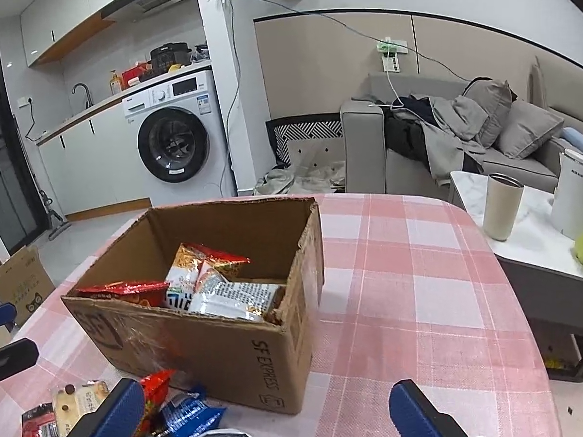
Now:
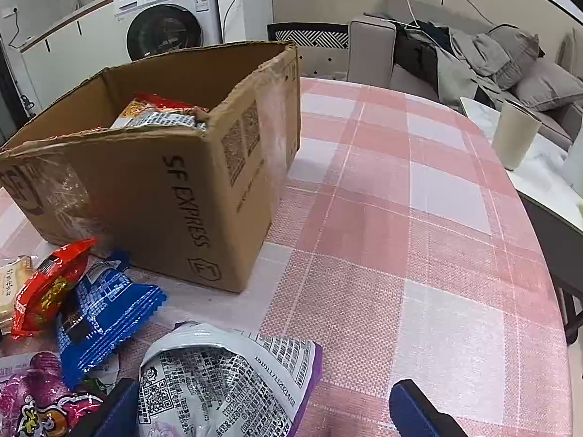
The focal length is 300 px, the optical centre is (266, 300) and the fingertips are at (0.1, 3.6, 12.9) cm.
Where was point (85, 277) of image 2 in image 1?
[170, 403]
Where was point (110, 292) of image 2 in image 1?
[190, 413]
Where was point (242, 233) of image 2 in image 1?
[299, 376]
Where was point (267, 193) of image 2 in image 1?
[309, 337]
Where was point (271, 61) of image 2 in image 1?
[306, 236]
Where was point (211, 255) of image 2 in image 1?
[278, 393]
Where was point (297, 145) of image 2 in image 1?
[322, 281]
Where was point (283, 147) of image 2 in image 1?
[316, 295]
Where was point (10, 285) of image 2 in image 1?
[92, 406]
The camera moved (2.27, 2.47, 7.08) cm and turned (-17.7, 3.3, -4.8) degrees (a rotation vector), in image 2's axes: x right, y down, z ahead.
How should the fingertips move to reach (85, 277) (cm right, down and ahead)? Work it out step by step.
Same point in image 1: (170, 403)
Lens distortion: too large to triangulate
Depth by eye ~ 16.5 cm
Right of the camera ~ -11.5 cm
Down from the camera ~ -1.5 cm
Offset = (right, down, depth) - fingertips = (-11.5, -1.5, 16.5) - (0.1, 3.6, 12.9) = (-11.6, -5.1, 3.6) cm
Between the fingers? no
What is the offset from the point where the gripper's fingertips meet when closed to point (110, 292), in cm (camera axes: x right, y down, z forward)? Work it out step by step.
Same point in image 1: (190, 413)
Lens distortion: too large to triangulate
Depth by eye ~ 14.7 cm
Right of the camera ~ -8.5 cm
Down from the camera ~ -0.4 cm
Offset = (right, down, depth) - fingertips = (-8.5, -0.4, 14.7) - (0.1, 3.6, 12.9) = (-8.6, -4.0, 1.8) cm
Between the fingers? no
